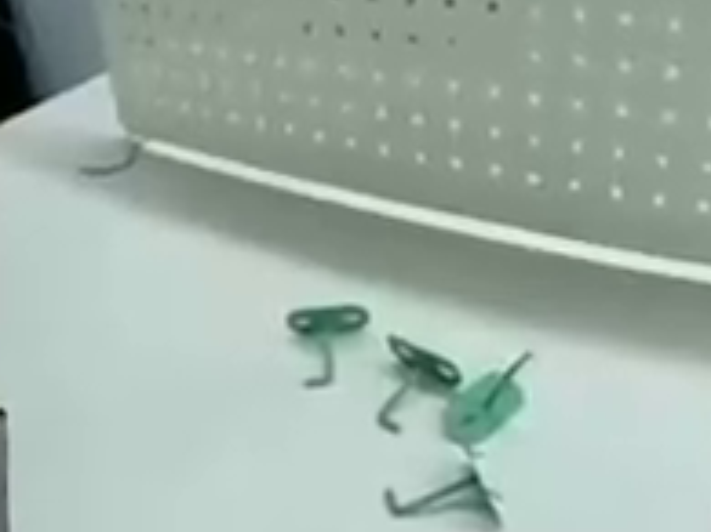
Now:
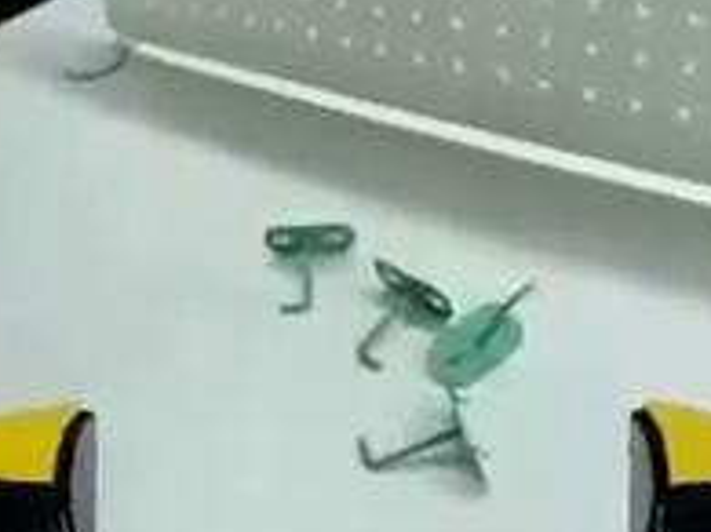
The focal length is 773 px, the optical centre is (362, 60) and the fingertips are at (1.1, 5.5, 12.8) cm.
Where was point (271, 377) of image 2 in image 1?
[297, 443]
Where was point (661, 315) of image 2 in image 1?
[644, 376]
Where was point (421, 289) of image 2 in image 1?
[432, 361]
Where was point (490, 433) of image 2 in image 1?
[501, 481]
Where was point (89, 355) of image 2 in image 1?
[116, 423]
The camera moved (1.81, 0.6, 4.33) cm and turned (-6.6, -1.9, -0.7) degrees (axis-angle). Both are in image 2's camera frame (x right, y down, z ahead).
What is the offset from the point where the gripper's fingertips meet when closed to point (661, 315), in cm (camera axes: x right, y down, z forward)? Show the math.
Same point in image 1: (644, 376)
Lens distortion: too large to triangulate
Depth by eye ≈ 30.9 cm
Right of the camera ≈ 13.2 cm
Down from the camera ≈ 11.2 cm
Offset = (right, down, depth) − fingertips = (13.2, 11.2, 30.9) − (1.1, 5.5, 12.8) = (12.1, 5.7, 18.1) cm
Would the fingertips close on that exact spot? no
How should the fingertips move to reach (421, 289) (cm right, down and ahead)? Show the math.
Same point in image 1: (432, 361)
Lens distortion: too large to triangulate
Depth by eye ≈ 32.5 cm
Right of the camera ≈ 2.5 cm
Down from the camera ≈ 10.0 cm
Offset = (right, down, depth) − fingertips = (2.5, 10.0, 32.5) − (1.1, 5.5, 12.8) = (1.4, 4.5, 19.7) cm
Would the fingertips close on that exact spot? no
